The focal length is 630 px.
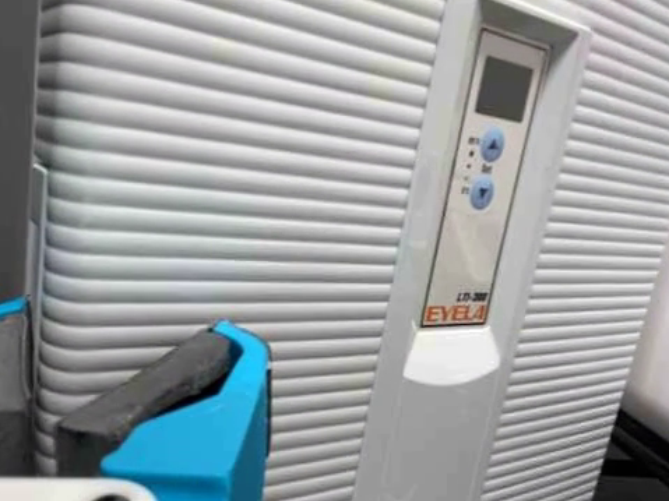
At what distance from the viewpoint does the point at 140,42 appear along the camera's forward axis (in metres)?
0.16

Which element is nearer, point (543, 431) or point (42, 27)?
point (42, 27)

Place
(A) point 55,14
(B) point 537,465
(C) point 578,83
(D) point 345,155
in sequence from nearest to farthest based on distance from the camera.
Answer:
(A) point 55,14 → (D) point 345,155 → (C) point 578,83 → (B) point 537,465

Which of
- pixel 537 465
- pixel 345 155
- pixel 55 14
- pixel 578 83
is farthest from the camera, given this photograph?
pixel 537 465

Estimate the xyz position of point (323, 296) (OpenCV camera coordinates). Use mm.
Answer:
(-4, 16, 211)

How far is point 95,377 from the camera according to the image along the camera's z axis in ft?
0.58

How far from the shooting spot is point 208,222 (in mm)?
183

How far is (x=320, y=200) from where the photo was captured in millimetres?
201

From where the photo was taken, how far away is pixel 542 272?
0.893ft

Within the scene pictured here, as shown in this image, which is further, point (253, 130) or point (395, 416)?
point (395, 416)

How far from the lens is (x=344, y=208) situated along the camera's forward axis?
207mm

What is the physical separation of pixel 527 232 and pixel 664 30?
103 mm

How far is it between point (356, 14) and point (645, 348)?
0.28 meters

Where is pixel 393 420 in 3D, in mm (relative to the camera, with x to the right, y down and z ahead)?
(23, 66, 243)

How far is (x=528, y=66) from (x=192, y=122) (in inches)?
5.20

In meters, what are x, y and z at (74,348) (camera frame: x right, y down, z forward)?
(-0.073, 0.028, 0.173)

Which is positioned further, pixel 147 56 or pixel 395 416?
pixel 395 416

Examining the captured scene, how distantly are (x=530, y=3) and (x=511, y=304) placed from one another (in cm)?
11.5

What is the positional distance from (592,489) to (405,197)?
225mm

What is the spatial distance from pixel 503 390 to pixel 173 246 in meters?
0.17

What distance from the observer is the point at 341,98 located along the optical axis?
19.7cm

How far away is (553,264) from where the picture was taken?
0.28 metres

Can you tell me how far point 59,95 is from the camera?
0.16 metres
